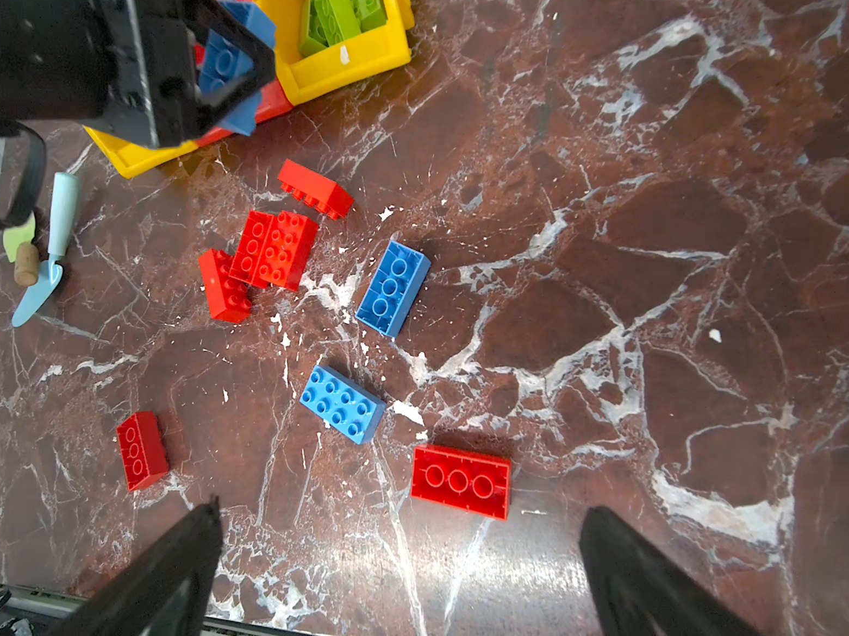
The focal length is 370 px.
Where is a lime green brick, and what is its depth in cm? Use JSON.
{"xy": [374, 14], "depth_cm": 33.7}
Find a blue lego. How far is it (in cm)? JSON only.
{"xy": [404, 268], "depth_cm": 29.2}
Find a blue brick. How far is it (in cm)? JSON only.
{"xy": [226, 62], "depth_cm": 22.5}
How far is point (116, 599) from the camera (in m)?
0.065
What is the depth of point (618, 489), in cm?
22.7
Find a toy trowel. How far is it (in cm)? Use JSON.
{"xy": [67, 184], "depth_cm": 48.4}
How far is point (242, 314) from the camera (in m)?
0.355
